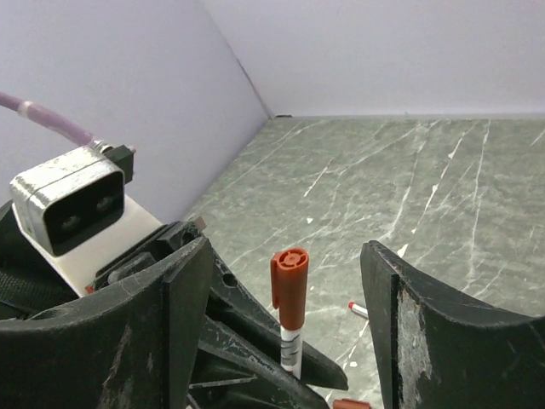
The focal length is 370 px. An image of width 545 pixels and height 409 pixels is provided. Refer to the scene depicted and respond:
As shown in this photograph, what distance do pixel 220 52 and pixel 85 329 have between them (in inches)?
34.69

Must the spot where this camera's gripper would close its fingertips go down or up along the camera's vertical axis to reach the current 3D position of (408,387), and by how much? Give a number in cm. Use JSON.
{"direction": "down", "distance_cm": 2.5}

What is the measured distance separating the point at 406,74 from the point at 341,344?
0.482 metres

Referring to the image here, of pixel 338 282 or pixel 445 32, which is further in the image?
pixel 445 32

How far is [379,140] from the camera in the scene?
684 mm

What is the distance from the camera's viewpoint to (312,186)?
2.247 ft

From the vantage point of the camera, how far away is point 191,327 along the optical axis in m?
0.126

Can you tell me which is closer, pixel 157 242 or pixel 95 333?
pixel 95 333

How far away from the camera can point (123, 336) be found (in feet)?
0.260

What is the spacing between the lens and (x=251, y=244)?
655 mm

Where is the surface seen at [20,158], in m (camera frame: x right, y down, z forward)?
(-0.411, -0.076, 0.634)

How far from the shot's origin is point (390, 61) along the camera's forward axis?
2.128 ft

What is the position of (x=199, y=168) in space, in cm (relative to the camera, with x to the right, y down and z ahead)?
(-16.6, -8.4, 86.9)

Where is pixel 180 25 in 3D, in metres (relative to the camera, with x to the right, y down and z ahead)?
(-0.192, -0.375, 0.785)

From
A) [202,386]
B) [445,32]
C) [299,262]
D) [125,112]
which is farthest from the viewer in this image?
[125,112]

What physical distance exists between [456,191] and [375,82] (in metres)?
0.294

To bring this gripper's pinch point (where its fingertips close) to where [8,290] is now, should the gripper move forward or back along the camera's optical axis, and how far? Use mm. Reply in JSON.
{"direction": "forward", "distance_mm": 77}

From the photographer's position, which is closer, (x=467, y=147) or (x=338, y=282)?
(x=338, y=282)

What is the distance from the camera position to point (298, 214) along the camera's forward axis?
25.61 inches

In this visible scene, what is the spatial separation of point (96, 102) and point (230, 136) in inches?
12.14

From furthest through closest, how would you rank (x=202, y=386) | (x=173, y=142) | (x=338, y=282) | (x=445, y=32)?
(x=173, y=142) > (x=445, y=32) > (x=338, y=282) > (x=202, y=386)

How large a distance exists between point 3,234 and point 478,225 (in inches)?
19.07

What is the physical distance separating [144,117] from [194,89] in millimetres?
135

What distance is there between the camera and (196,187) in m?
0.869

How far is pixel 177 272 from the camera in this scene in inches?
4.47

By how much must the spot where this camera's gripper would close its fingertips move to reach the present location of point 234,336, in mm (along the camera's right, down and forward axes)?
(-25, 49, 40)

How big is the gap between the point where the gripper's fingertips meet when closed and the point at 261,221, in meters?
0.538
